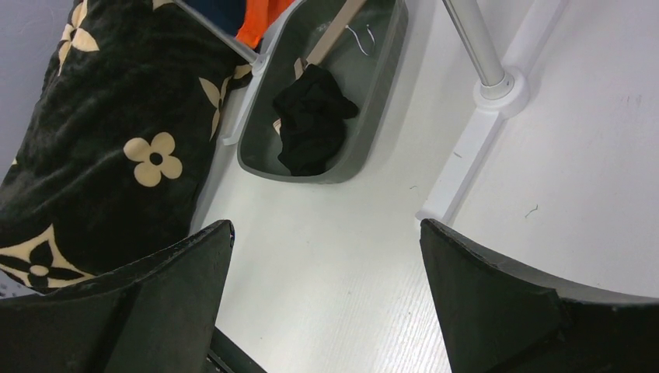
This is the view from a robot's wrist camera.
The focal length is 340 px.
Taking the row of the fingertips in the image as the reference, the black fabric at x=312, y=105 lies above it.
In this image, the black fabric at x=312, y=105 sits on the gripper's left.
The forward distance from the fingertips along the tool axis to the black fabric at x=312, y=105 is 363 millimetres.
